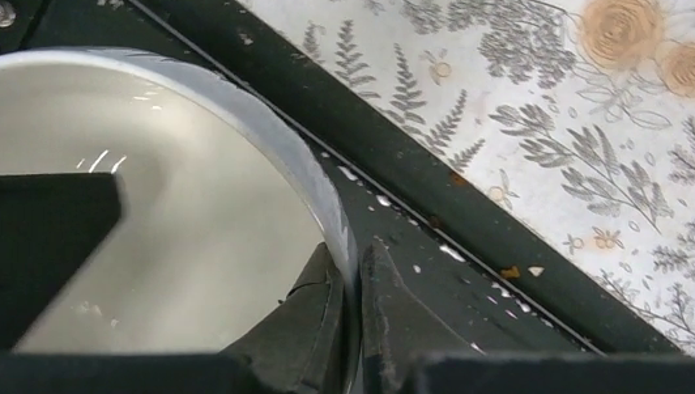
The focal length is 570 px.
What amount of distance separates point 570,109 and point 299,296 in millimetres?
235

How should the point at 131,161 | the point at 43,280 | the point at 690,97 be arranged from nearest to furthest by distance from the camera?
the point at 43,280 → the point at 131,161 → the point at 690,97

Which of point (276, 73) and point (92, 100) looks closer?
point (92, 100)

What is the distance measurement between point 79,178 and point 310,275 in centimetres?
6.4

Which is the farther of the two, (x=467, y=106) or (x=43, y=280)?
(x=467, y=106)

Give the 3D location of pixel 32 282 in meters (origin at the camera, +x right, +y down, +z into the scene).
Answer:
(-0.068, 0.018, 0.123)

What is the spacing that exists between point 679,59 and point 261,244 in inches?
9.57

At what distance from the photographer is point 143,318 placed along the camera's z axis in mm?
167

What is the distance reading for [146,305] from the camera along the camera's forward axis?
0.548ft

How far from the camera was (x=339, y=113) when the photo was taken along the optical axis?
31.8 centimetres

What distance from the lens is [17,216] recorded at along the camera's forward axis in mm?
125

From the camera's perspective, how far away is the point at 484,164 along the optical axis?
0.305 meters

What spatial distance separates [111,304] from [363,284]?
90 millimetres

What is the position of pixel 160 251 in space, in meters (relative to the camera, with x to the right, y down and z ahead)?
(-0.054, 0.016, 0.165)

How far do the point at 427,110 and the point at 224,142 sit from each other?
0.579 ft

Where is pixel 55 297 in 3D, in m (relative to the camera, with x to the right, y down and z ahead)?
(-0.064, 0.022, 0.125)

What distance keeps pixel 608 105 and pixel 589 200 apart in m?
0.051

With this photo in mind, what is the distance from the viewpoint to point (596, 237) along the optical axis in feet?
1.001

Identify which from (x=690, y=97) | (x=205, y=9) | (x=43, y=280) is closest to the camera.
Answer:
(x=43, y=280)

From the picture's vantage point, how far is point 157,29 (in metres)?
0.314

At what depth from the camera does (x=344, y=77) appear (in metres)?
0.305

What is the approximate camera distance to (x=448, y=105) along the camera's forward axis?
11.87 inches

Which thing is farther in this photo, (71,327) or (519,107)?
(519,107)
